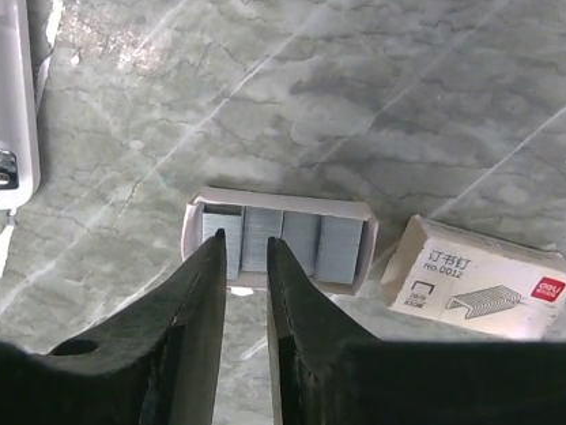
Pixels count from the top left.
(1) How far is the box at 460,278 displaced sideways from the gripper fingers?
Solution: Right by 0.068m
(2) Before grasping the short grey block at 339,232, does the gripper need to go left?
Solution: No
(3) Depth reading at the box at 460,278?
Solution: 0.170m
